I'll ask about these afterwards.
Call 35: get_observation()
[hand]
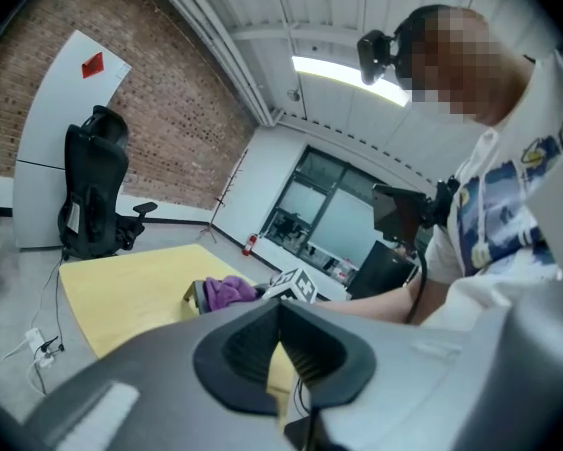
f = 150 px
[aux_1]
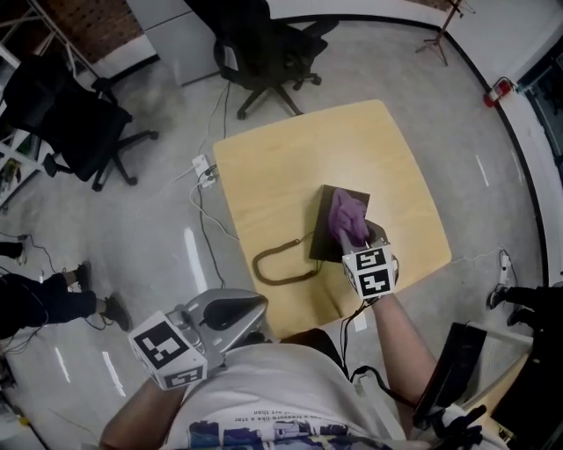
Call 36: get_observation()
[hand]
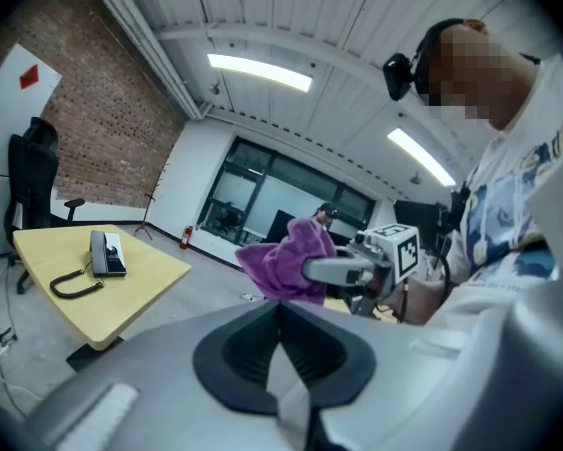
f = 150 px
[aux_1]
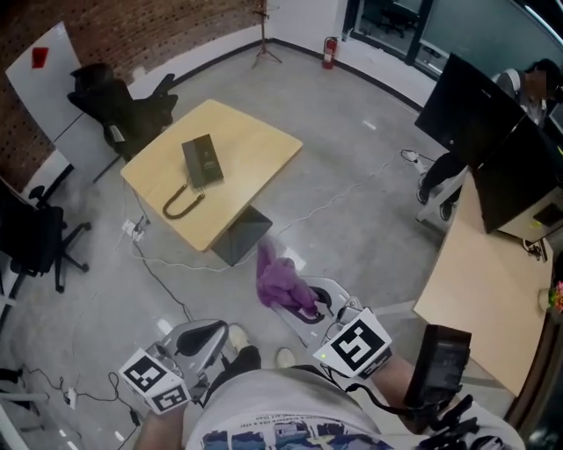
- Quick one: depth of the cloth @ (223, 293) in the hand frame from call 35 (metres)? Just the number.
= 0.31
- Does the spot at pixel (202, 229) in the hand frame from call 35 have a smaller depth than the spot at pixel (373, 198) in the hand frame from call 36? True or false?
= True.
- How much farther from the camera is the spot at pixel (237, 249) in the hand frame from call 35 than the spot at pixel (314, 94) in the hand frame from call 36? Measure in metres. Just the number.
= 1.16
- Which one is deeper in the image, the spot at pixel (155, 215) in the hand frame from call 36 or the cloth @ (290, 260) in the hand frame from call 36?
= spot at pixel (155, 215) in the hand frame from call 36
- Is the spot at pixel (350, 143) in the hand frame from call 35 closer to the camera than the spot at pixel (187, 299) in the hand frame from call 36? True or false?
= False.
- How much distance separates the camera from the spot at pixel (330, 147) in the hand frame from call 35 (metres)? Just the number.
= 2.58
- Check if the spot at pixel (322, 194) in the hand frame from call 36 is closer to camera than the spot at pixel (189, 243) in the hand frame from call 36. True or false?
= False.
